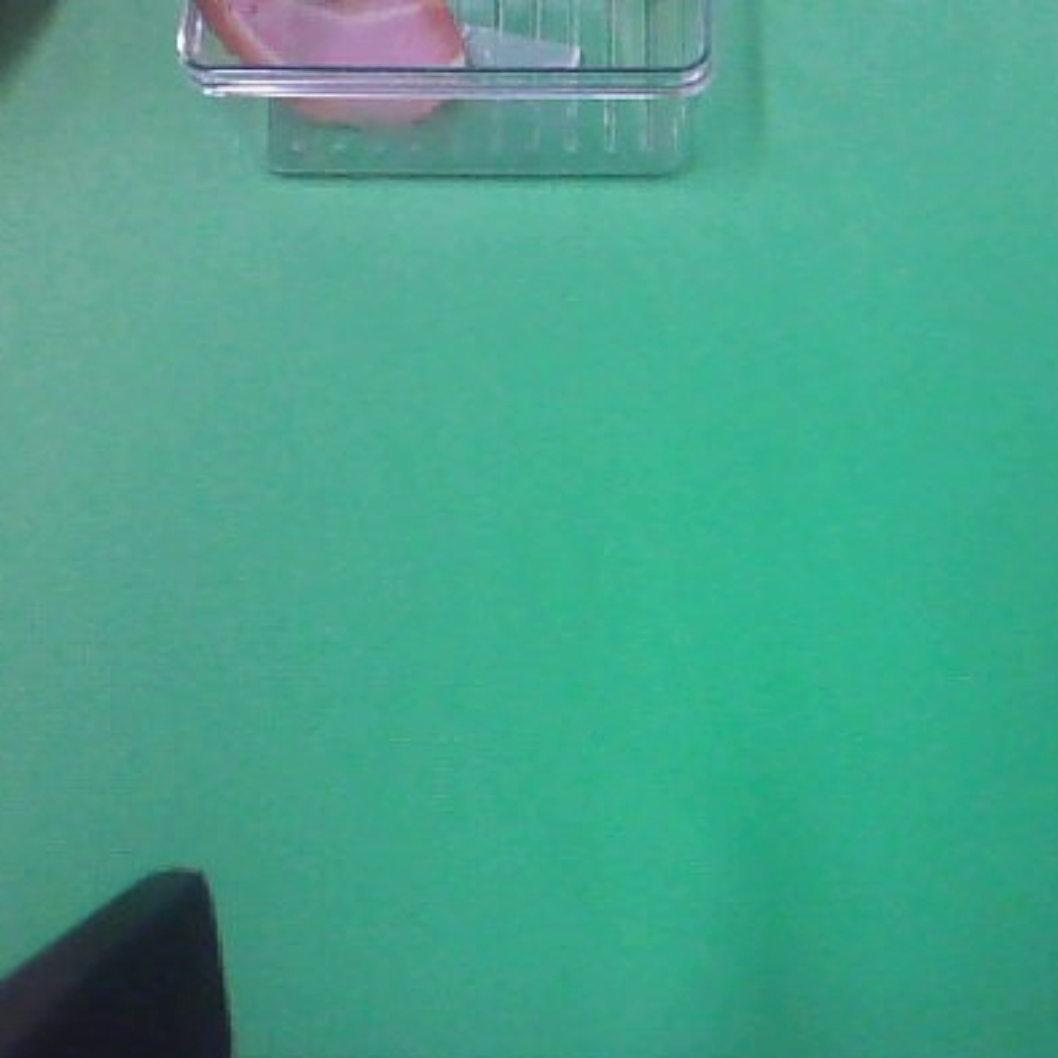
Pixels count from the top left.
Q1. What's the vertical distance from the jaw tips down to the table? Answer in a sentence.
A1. The tool tip's height over the table is 8.1 inches.

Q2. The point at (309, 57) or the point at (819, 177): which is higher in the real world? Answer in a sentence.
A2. The one that's higher is the point at (309, 57).

